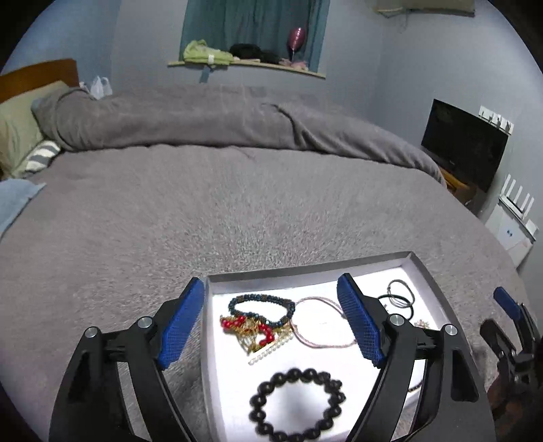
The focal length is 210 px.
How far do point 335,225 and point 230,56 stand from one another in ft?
6.678

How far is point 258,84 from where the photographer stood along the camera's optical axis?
5.787 feet

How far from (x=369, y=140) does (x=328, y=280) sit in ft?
2.042

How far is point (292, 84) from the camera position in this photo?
181.5 cm

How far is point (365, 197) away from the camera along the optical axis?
0.452m

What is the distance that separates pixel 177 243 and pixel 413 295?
349 mm

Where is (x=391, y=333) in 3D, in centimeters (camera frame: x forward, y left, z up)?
(6.5, -4.8, -4.3)

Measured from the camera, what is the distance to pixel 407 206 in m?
0.451

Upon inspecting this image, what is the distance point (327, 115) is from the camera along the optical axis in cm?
68.5

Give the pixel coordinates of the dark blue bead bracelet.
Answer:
(261, 310)

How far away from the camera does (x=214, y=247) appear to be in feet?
0.932

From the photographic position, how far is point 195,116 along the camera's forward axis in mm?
562

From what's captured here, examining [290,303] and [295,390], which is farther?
[290,303]

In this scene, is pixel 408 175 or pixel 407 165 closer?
pixel 408 175

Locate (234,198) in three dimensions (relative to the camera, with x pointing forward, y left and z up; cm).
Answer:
(38.4, 6.9, 5.0)

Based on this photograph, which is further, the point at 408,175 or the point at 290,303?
the point at 408,175

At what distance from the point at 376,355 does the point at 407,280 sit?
0.866 feet

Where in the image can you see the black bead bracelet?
(298, 405)

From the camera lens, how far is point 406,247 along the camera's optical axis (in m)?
0.328
